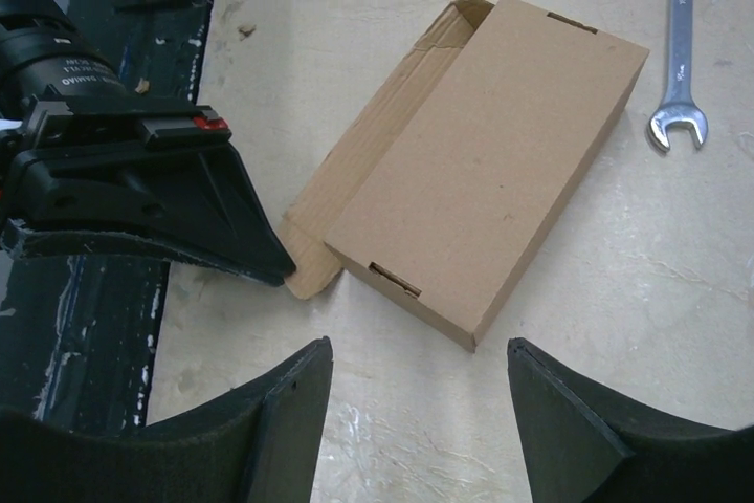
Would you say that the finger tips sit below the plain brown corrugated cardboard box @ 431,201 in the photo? Yes.
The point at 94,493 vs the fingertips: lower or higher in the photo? Lower.
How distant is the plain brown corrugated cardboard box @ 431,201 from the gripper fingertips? 0.098 m.
